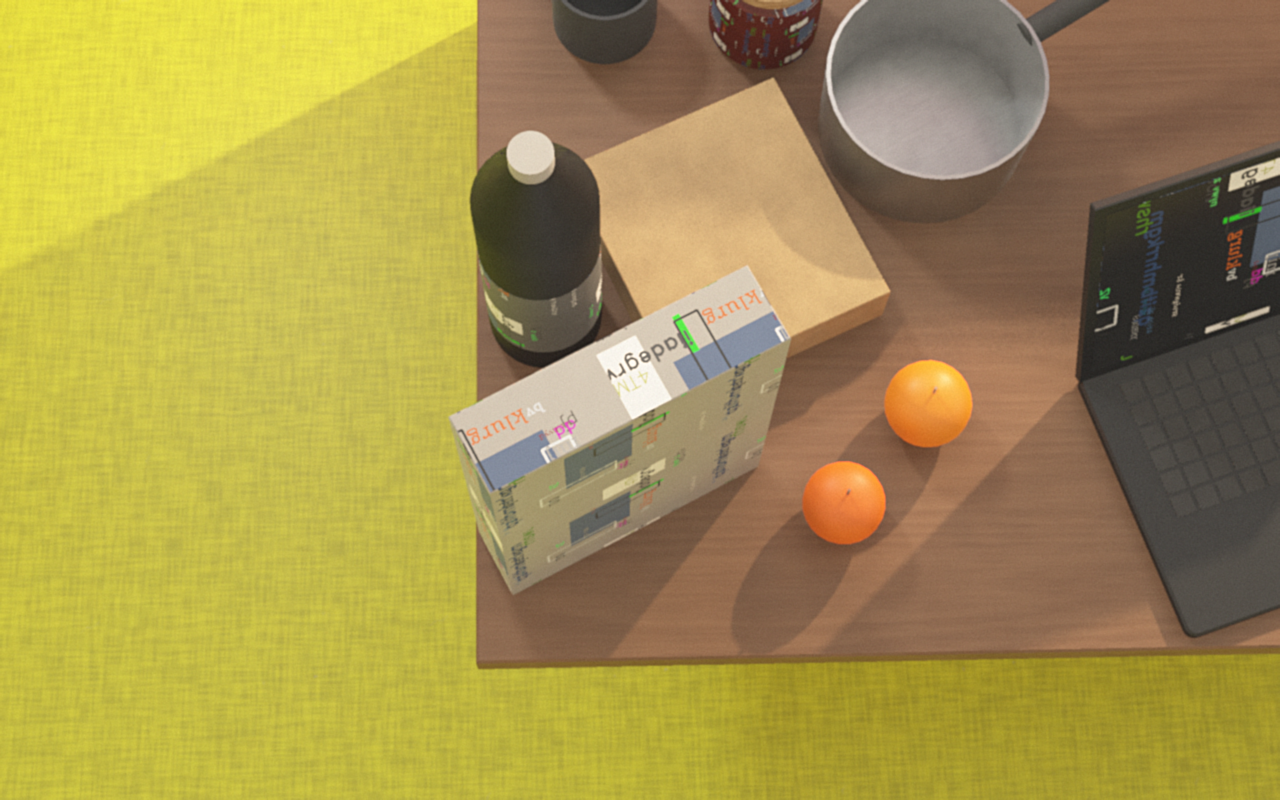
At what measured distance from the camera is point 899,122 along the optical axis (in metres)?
1.660

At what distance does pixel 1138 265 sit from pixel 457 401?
0.945 meters

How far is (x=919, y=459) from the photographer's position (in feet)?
5.190

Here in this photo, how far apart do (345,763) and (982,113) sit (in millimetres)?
965

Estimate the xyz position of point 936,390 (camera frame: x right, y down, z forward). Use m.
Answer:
(0.219, -0.007, 1.527)

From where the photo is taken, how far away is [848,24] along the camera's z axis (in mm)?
1594

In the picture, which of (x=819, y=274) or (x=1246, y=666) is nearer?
(x=819, y=274)

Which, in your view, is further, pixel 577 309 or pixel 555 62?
pixel 555 62

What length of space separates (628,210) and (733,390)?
11.62 inches

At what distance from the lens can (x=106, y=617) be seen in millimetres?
2178

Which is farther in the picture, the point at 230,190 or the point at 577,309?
the point at 230,190

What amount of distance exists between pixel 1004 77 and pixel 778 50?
0.187 metres

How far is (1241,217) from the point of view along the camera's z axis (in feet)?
4.908

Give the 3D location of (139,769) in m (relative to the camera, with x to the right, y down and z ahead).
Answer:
(-0.517, 0.382, 2.132)

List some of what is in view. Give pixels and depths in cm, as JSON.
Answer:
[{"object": "pot", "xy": [935, 101], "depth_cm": 166.6}]

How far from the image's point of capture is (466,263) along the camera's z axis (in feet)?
7.546

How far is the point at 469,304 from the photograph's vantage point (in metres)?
2.286

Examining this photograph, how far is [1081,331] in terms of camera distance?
1.546 metres
